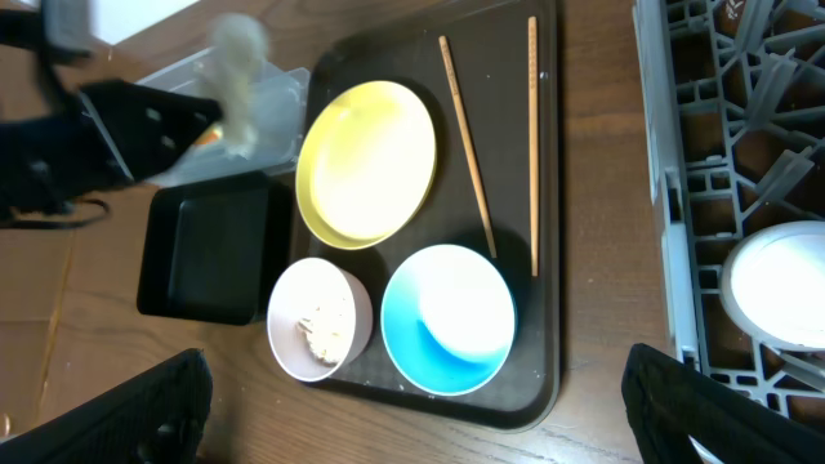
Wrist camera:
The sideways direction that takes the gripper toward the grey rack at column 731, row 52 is right.
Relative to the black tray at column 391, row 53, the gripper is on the right.
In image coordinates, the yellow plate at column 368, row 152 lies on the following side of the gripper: left.
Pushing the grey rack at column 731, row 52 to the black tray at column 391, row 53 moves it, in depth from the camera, farther
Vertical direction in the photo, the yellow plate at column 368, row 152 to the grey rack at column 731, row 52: up.
